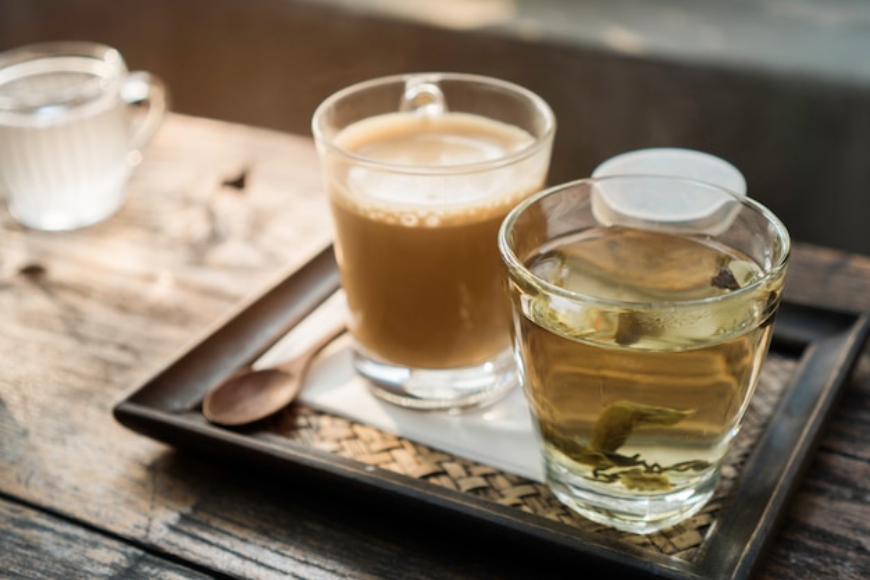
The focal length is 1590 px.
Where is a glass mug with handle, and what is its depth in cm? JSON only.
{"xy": [430, 226], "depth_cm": 48.4}
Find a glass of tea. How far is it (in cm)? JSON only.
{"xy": [641, 337], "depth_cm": 42.1}
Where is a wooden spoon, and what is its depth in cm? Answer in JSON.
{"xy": [264, 385], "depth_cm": 50.8}
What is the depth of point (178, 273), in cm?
59.9
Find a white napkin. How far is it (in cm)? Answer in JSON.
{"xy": [432, 430], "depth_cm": 49.3}
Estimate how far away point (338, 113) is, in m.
0.518
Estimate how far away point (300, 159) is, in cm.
68.7
